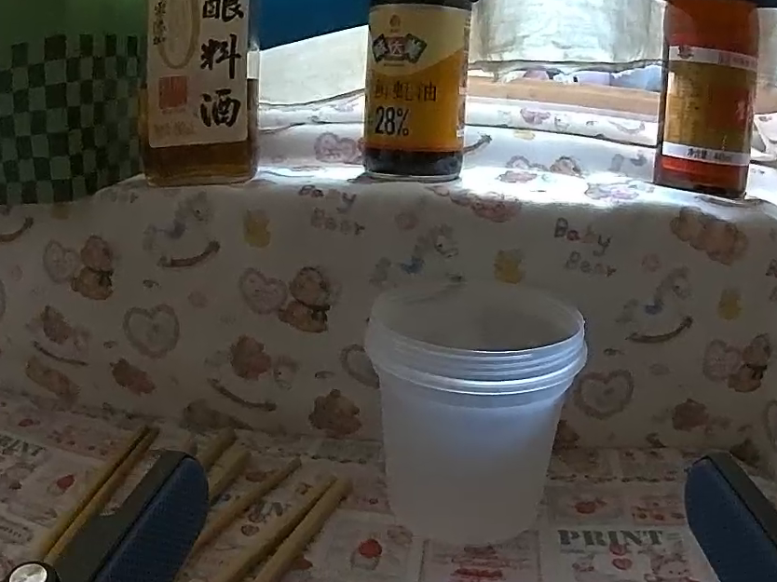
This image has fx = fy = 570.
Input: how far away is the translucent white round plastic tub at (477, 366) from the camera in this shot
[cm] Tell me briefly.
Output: Depth: 20.9 centimetres.
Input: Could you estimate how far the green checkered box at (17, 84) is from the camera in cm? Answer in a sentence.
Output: The depth is 23.3 centimetres.
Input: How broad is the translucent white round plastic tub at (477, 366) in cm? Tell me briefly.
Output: roughly 7.4 centimetres
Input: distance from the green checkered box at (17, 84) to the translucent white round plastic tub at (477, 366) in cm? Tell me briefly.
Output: Around 28.7 centimetres.
